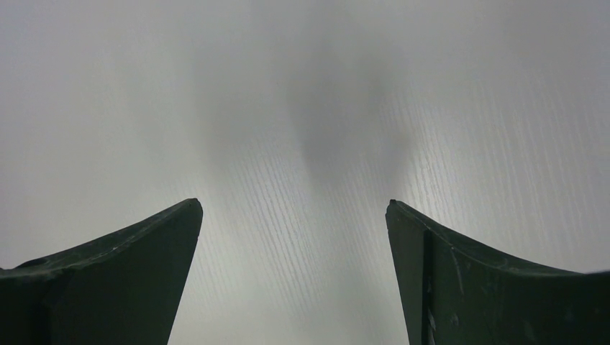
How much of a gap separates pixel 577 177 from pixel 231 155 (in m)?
0.243

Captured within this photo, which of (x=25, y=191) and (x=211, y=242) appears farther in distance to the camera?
(x=25, y=191)

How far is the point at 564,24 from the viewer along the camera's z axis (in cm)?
18.9

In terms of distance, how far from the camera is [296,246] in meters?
0.249

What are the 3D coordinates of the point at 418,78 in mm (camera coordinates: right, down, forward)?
(80, -63, 211)

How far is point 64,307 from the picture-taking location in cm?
6.7

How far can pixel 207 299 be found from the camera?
0.275 metres

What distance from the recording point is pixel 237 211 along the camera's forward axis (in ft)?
0.838

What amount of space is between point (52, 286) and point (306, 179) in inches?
7.27

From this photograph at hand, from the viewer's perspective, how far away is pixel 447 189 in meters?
0.218

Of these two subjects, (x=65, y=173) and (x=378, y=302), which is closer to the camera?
(x=378, y=302)

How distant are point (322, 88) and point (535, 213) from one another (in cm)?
17.0

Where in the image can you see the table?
[317,129]

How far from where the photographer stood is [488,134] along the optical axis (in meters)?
0.207

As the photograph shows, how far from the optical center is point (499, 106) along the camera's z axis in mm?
203

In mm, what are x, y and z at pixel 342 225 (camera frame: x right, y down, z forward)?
(31, 42, 238)

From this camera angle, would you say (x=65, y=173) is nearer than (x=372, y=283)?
No

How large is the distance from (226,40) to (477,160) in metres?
0.203
